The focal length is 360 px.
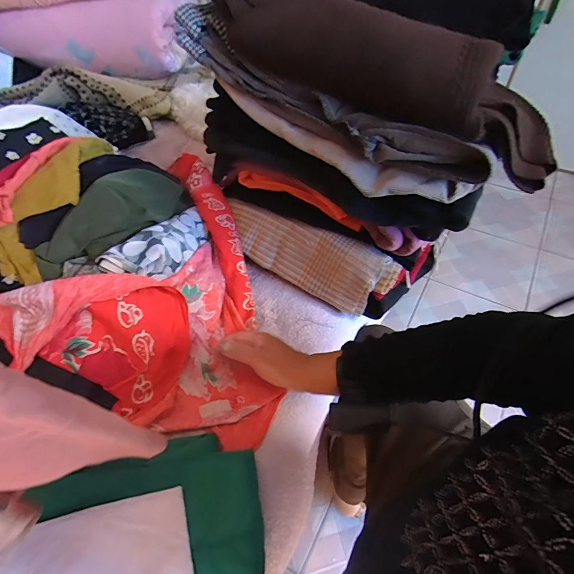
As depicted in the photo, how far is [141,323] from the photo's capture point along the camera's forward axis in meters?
0.489

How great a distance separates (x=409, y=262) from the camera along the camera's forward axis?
52.4cm

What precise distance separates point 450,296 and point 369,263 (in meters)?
0.737

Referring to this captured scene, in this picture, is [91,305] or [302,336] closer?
[91,305]

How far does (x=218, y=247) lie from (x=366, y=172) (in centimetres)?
31.2

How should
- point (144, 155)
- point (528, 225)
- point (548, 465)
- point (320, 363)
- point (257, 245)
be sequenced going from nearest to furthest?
point (548, 465)
point (320, 363)
point (257, 245)
point (144, 155)
point (528, 225)

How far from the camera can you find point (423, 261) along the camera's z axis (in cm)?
64.3

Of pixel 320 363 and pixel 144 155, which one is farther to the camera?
pixel 144 155

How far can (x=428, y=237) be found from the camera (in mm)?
477

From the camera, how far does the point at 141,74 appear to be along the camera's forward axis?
1.038 m

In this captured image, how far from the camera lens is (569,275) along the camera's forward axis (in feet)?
3.791

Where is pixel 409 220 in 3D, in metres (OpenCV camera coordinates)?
(0.158, -0.086, 0.456)

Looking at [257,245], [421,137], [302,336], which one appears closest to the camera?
[421,137]

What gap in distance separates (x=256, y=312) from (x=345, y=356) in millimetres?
226

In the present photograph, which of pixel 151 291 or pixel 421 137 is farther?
pixel 151 291

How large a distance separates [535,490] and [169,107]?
1.115 meters

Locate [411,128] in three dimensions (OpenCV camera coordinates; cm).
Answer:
(13.1, -16.8, 37.2)

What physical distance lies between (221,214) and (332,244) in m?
0.229

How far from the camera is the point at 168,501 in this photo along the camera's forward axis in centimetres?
38.9

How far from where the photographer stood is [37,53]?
101.2cm

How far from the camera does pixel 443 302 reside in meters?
1.125

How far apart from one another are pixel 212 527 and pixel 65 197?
18.91 inches

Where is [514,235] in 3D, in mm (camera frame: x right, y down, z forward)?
(843, -192, 1302)
